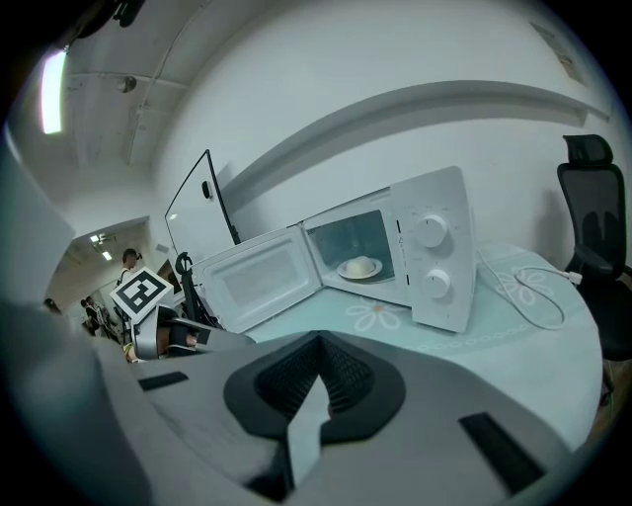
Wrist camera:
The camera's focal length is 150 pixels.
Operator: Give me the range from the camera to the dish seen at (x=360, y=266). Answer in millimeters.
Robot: Approx. 413 millimeters.
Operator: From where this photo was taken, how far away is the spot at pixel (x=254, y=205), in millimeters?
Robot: Approx. 1098 millimeters.
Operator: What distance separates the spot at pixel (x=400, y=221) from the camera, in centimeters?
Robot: Approx. 20 centimeters.
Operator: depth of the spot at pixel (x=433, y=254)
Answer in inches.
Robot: Approx. 7 inches.
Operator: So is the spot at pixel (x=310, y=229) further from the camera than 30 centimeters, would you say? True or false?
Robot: True.
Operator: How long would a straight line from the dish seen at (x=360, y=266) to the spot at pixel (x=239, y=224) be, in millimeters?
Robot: Approx. 1190 millimeters.
